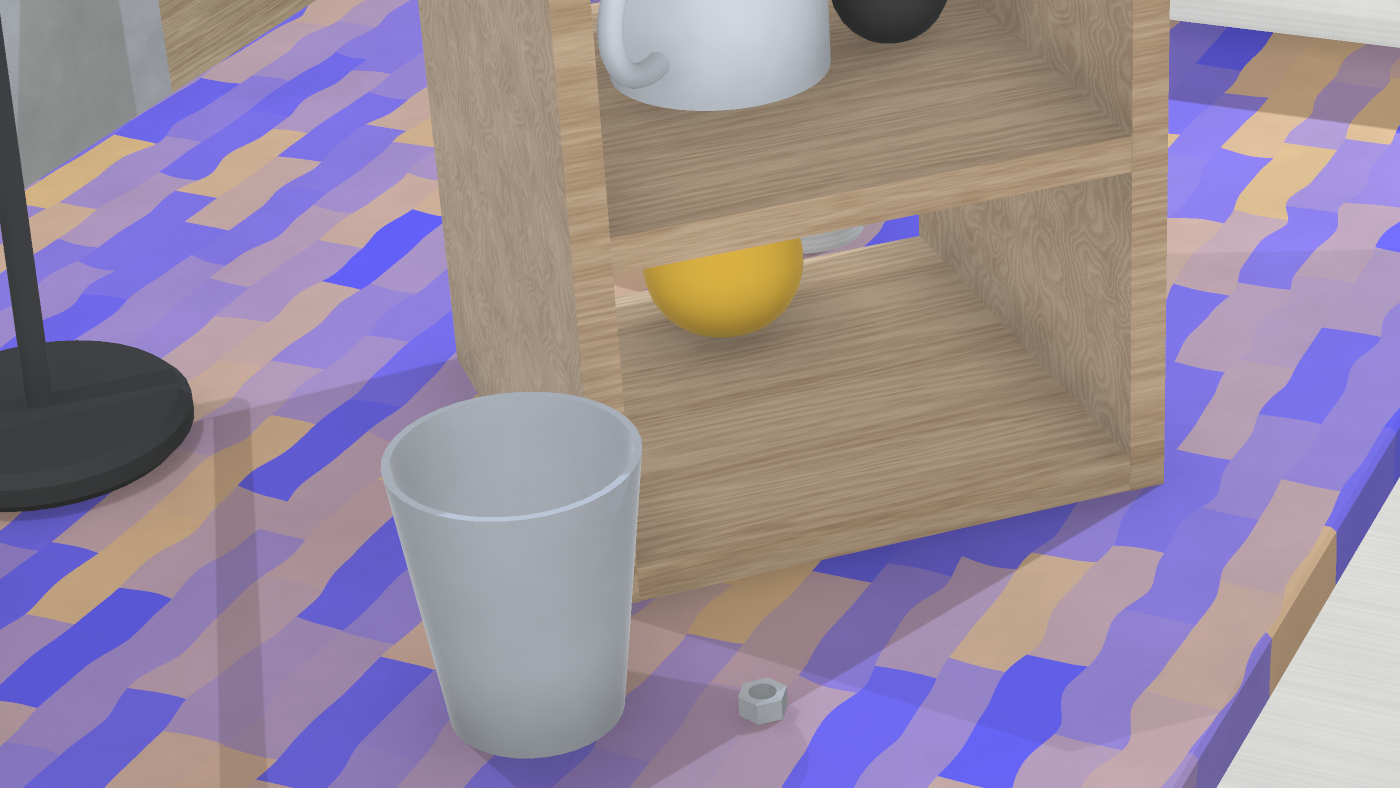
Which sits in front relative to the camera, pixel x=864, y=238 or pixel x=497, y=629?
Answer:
pixel x=497, y=629
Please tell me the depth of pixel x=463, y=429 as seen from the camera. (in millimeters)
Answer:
1130
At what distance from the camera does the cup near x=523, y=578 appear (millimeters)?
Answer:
1068
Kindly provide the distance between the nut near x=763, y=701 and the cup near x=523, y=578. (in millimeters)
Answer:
111
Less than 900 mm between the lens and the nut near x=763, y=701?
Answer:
no
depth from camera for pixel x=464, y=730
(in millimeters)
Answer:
1123
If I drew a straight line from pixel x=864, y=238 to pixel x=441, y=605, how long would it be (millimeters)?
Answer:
447
